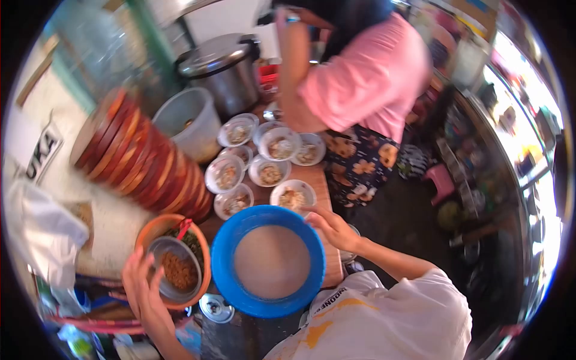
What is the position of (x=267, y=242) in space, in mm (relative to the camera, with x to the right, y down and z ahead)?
(-69, 249, 651)

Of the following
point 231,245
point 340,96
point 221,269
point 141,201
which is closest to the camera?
point 340,96

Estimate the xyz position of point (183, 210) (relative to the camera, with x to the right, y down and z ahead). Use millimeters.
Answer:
(-366, 126, 577)

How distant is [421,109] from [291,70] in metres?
1.567

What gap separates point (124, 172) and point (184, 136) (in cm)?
31.2

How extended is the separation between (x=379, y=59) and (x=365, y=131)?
10.99 inches

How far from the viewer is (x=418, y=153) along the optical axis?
56.61 inches

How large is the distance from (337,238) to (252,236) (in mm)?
451

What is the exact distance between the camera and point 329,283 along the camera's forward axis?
528 millimetres

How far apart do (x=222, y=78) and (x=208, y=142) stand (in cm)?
32.2

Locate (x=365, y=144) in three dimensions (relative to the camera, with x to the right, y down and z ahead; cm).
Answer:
(25.1, -9.6, 54.0)

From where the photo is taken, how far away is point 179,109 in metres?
0.738

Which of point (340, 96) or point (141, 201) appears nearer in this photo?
point (340, 96)

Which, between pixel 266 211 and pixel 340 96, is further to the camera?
pixel 266 211

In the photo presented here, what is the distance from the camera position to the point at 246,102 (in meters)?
0.904

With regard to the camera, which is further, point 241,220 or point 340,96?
point 241,220

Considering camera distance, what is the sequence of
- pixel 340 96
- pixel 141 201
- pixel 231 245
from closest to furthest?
pixel 340 96
pixel 141 201
pixel 231 245

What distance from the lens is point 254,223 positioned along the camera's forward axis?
25.22 inches

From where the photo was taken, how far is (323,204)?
2.338ft

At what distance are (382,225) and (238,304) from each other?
4.555ft

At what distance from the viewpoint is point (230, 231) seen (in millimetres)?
576

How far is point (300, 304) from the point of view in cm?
42.7

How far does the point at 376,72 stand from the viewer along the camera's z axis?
0.805 feet
